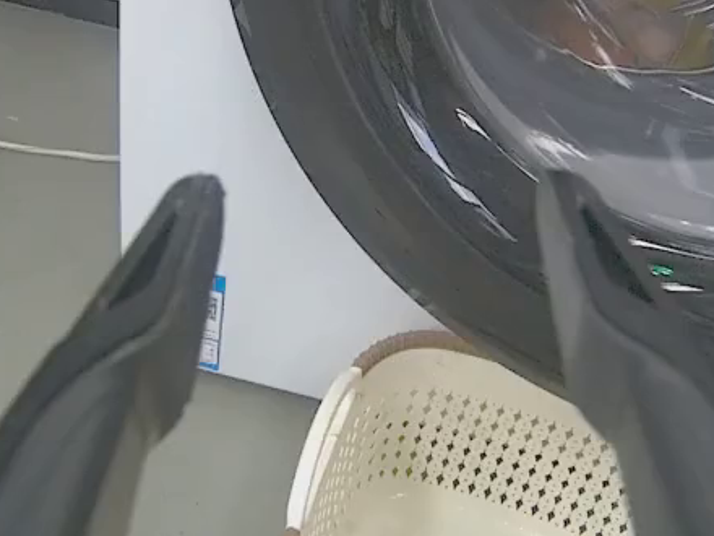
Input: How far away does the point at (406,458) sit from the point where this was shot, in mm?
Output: It's roughly 635 millimetres from the lens.
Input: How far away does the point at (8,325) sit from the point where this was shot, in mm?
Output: It's roughly 716 millimetres from the lens.
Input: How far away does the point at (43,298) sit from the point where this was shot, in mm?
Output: It's roughly 744 millimetres from the lens.
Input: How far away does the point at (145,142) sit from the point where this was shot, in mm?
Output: It's roughly 524 millimetres from the lens.
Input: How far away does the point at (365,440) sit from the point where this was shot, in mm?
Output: It's roughly 596 millimetres from the lens.
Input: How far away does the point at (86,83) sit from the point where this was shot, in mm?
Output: It's roughly 999 millimetres from the lens.
